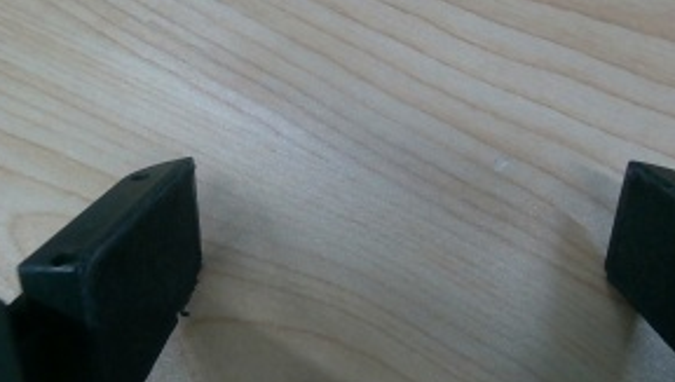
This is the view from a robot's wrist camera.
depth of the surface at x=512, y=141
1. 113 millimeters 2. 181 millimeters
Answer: 1. 113 millimeters
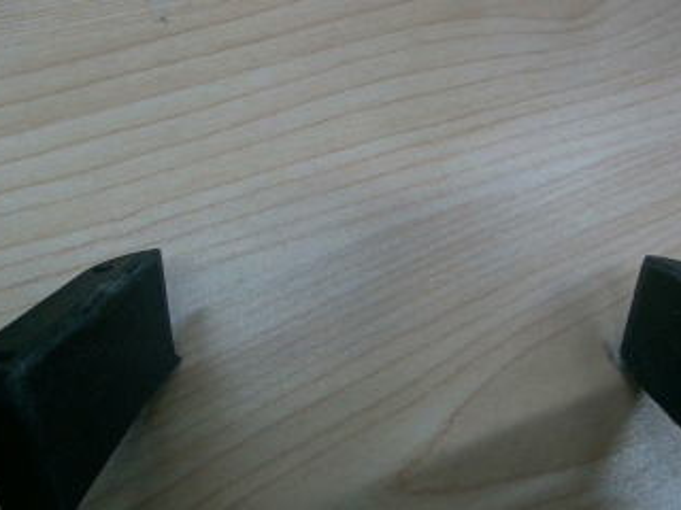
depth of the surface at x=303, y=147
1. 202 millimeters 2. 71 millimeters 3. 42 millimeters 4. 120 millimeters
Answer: 4. 120 millimeters
